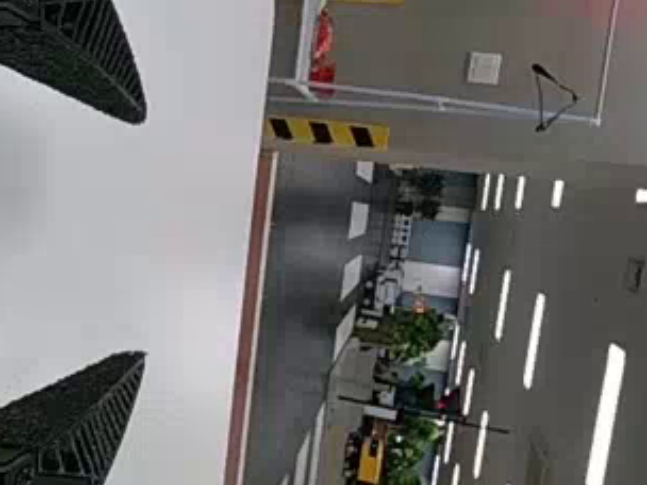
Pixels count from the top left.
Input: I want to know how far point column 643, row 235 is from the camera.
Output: Estimated at 3.56m.
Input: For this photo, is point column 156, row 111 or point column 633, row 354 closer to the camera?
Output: Point column 156, row 111 is closer to the camera.
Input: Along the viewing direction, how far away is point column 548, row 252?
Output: About 6.15m from the camera.
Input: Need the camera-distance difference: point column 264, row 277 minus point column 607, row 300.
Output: Close to -0.67m.
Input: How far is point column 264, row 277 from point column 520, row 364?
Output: Just about 4.97m.
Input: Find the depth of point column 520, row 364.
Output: About 6.76m from the camera.
